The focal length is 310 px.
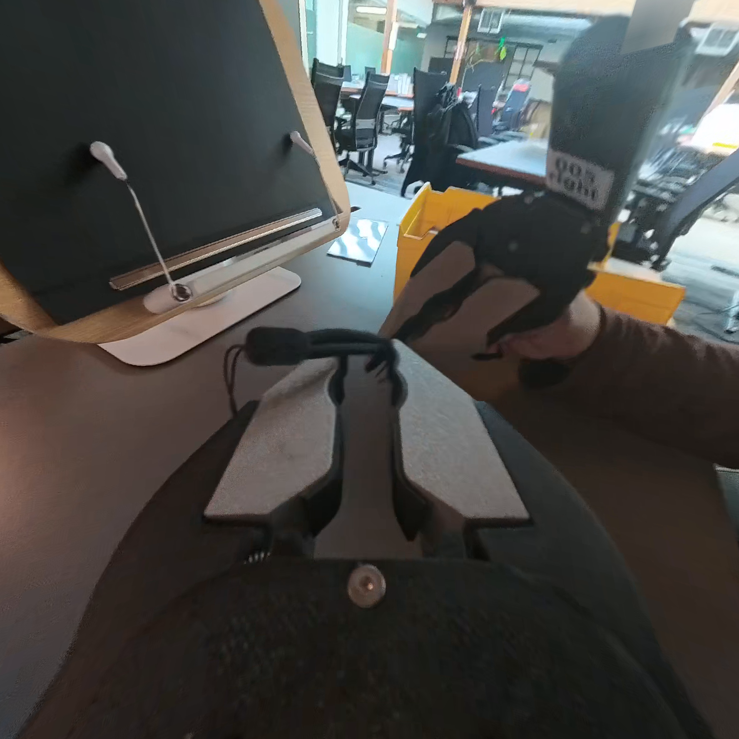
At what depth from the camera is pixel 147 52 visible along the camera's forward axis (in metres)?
0.21

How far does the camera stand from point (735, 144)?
3.93 metres

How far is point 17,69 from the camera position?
0.16 m

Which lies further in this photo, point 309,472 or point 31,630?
point 31,630

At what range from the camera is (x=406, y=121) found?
13.787 feet

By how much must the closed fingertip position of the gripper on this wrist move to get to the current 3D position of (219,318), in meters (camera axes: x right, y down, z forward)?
(-0.161, -0.040, 0.182)

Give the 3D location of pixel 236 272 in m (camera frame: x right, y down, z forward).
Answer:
(-0.102, -0.075, 0.240)

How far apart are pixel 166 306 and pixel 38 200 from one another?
7.6 centimetres

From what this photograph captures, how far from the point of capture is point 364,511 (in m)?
0.21

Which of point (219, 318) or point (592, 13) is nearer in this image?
point (219, 318)

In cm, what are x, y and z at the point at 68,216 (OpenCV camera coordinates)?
(-17.1, -8.7, 17.6)

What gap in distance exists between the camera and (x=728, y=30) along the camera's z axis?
13.148 feet

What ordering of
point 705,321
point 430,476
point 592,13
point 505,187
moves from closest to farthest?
1. point 430,476
2. point 505,187
3. point 705,321
4. point 592,13

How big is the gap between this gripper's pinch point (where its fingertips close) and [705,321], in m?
3.06

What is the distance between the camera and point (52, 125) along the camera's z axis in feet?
0.56

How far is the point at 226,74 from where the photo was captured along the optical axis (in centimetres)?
25.7

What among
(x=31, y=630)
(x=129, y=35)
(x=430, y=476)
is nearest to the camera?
(x=430, y=476)

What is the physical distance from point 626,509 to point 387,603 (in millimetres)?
270

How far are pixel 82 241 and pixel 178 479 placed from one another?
0.19 metres

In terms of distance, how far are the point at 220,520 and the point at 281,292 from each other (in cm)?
35.7

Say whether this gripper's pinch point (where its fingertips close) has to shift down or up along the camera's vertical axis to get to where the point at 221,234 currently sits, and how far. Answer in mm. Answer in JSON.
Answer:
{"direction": "up", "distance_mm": 93}

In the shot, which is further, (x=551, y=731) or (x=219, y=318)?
(x=219, y=318)

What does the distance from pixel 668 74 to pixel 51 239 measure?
11.37 inches

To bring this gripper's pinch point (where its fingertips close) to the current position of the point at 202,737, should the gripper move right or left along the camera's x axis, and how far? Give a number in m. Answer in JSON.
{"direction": "left", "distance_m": 0.020}

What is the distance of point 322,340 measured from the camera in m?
0.10

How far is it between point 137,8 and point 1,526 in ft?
1.11

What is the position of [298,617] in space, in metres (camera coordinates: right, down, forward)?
(-0.011, 0.037, 0.046)
